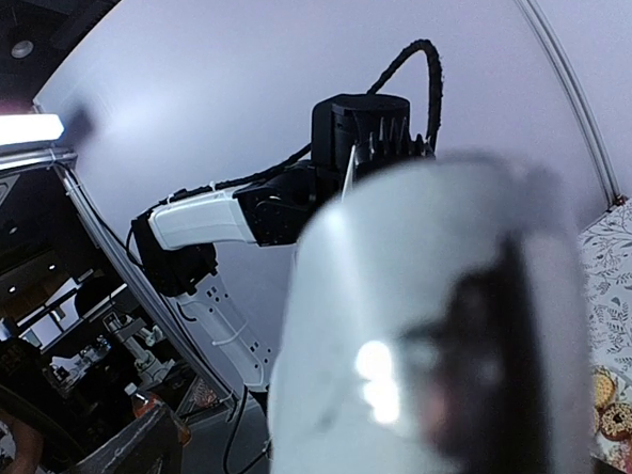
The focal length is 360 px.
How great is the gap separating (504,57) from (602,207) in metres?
0.406

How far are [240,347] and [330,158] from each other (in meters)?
0.342

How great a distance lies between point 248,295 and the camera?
769 mm

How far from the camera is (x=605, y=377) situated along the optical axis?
12.35 inches

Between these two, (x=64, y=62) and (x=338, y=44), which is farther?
(x=64, y=62)

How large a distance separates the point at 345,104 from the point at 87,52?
2.438ft

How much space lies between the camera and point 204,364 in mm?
797

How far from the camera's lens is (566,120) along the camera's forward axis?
0.606 meters

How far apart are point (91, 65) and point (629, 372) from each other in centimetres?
109.4

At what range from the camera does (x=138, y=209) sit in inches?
28.92

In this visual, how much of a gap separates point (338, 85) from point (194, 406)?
3.018ft

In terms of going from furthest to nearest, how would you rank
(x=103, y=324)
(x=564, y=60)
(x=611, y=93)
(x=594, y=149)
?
(x=103, y=324)
(x=594, y=149)
(x=564, y=60)
(x=611, y=93)

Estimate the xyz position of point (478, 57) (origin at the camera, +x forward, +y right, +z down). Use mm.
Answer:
(592, 310, -346)

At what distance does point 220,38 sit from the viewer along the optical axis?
621 millimetres

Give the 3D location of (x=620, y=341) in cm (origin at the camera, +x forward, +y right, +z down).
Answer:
(34.7, 39.9, 13.7)

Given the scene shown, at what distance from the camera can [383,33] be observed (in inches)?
23.47

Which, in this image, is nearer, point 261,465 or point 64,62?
point 261,465

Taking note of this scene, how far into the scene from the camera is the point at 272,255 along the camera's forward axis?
735mm

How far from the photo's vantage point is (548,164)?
0.637m

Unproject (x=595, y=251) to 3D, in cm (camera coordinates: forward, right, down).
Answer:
(52.5, 50.6, 2.6)

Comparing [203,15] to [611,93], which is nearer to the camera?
[611,93]

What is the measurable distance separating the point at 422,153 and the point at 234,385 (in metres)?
0.808

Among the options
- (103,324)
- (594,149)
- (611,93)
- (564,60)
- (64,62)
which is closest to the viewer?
(611,93)
